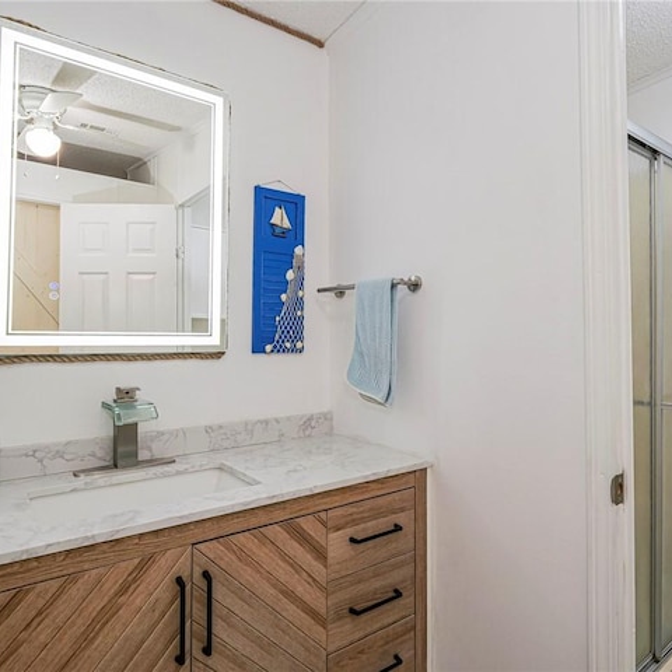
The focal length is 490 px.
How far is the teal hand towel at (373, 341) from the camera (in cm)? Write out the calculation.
Edges: (380, 278), (369, 399)
Actual size ≈ 37.4 cm
Size in pixels = sqrt((380 - 369)^2 + (399 - 278)^2) = 121 px
Distance from the camera = focal length * actual size / size in pixels = 490 * 37.4 / 121 = 151.5 cm
